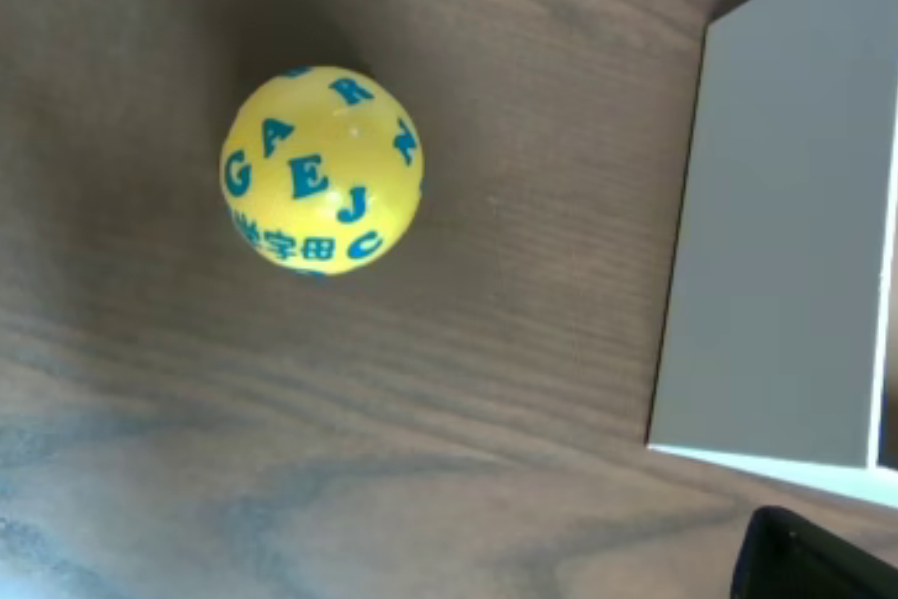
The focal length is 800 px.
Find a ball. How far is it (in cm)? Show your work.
Position in the image: (321, 154)
Endpoints: (321, 67), (321, 272)
Apparent span = 272 − 67 = 205 px
Real span ≈ 6.2 cm
Distance from the camera = focal length × real span ÷ apparent span = 800 × 6.2 ÷ 205 = 24.2 cm
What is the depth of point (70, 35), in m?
0.28
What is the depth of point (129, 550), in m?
0.26
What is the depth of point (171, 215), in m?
0.28
